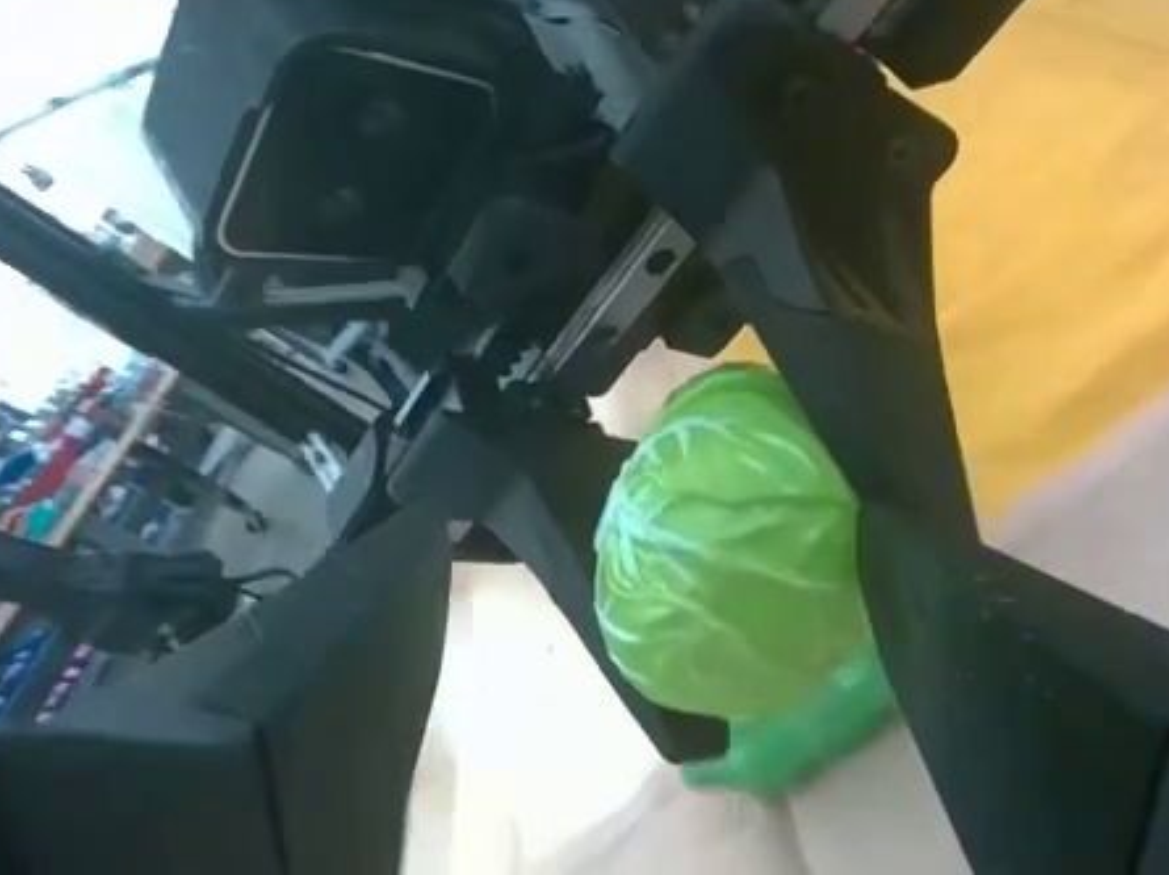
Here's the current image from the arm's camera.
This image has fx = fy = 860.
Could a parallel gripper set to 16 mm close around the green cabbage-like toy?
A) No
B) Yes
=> A
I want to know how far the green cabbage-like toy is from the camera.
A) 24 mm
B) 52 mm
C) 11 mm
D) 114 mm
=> D
